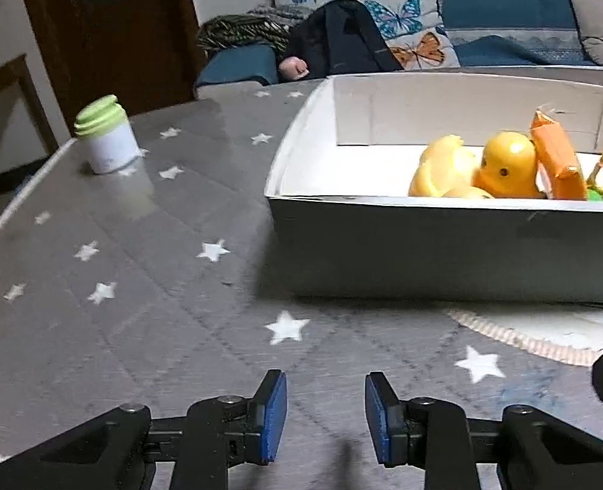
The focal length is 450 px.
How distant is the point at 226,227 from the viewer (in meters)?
0.345

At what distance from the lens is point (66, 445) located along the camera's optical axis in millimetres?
73

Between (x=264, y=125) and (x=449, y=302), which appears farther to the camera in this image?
(x=264, y=125)

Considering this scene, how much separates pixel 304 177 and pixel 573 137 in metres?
0.253

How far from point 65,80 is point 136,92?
41.4 cm

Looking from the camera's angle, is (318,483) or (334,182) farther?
(334,182)

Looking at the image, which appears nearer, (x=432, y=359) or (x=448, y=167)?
(x=432, y=359)

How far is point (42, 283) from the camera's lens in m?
0.339

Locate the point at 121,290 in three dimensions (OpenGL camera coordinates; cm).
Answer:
(-13.2, -3.2, -30.7)

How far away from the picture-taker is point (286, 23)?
1.435 meters

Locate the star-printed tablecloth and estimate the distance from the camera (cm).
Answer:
(95, 235), 37.8 cm

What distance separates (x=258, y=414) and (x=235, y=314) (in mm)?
162

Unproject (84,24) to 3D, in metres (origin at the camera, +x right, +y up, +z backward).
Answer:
(-1.184, 1.206, -2.003)

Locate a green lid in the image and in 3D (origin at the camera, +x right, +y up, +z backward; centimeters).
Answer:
(100,113), at (-22.9, 15.2, -45.8)

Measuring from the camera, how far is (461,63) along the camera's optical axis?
1.574 metres

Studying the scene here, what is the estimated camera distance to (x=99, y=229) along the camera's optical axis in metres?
0.386

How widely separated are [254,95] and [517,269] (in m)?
0.469

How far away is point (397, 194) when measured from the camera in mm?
331

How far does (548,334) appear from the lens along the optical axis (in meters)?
0.215
